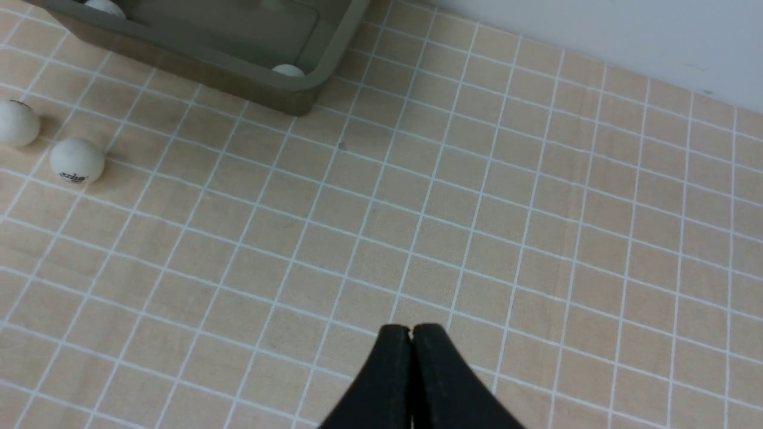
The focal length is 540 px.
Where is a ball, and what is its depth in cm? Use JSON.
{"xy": [78, 159], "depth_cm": 44.8}
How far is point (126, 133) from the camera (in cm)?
49.7
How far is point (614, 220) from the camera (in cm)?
51.2
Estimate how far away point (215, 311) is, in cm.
44.3
